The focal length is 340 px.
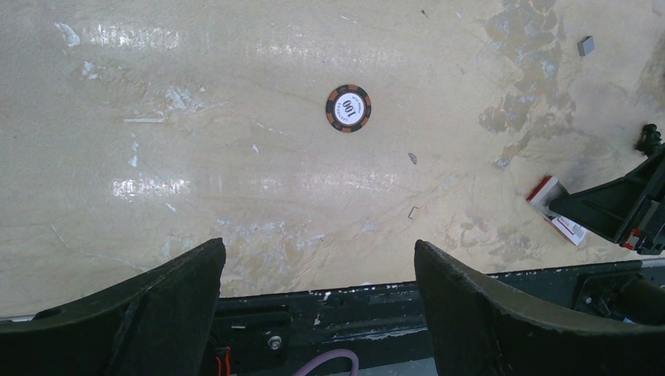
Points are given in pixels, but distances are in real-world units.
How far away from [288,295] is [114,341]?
0.882ft

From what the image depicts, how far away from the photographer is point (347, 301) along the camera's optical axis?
13.98 inches

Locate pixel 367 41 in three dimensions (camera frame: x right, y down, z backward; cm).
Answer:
(2.4, -12.2, -27.2)

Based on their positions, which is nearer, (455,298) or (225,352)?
(455,298)

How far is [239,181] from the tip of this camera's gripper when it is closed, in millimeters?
154

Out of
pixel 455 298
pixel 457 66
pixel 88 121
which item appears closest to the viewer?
pixel 455 298

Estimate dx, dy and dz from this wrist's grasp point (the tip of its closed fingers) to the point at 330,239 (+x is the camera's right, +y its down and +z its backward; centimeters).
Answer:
(0.1, 2.2, -17.7)

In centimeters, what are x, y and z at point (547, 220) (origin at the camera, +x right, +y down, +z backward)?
(25.8, 3.6, -41.0)

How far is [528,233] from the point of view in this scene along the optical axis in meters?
0.41

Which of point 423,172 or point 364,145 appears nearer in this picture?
point 364,145

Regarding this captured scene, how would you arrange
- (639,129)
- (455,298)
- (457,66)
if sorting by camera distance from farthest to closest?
(639,129) → (457,66) → (455,298)

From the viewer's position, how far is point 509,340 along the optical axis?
0.227ft

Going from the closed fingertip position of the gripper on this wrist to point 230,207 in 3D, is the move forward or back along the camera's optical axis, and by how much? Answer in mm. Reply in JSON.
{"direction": "forward", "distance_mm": 136}

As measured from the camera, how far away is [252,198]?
0.29 meters

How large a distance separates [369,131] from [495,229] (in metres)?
0.20

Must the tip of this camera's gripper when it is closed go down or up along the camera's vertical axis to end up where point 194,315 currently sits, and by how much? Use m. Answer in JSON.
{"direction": "down", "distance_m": 0.018}

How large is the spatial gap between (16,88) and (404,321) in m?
0.40

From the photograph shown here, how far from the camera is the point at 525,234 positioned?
410mm

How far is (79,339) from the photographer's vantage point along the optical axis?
62 millimetres

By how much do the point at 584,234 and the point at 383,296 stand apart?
0.920ft

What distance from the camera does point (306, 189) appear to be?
0.30m

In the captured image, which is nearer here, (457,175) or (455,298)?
(455,298)

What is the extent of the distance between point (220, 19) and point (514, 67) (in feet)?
0.88

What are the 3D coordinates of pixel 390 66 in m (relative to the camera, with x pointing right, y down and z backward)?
(0.044, -0.106, -0.286)

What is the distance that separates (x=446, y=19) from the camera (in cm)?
28.6

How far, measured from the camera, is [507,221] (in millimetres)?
393

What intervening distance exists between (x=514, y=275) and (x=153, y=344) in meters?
0.44
